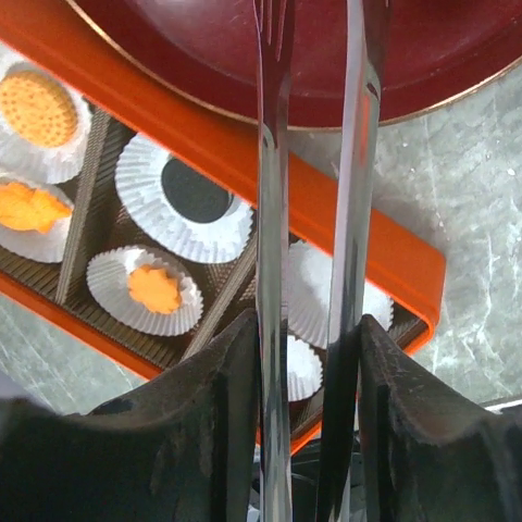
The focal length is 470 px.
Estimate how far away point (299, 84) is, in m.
0.249
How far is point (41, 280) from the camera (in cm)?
35.7
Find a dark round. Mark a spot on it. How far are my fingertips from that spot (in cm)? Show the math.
Where the fingertips would meet: at (312, 319), depth ≈ 14.9 cm
Dark round: at (199, 200), depth ≈ 29.7 cm
Ahead = object depth - fingertip depth = 29.7 - 14.9 = 14.8 cm
Right of the fingertips ≈ -7.7 cm
Down from the fingertips ≈ -5.7 cm
Total distance = √(ahead² + right² + down²) = √(14.8² + (-7.7)² + (-5.7)²) = 17.6 cm
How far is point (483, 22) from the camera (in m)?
0.211
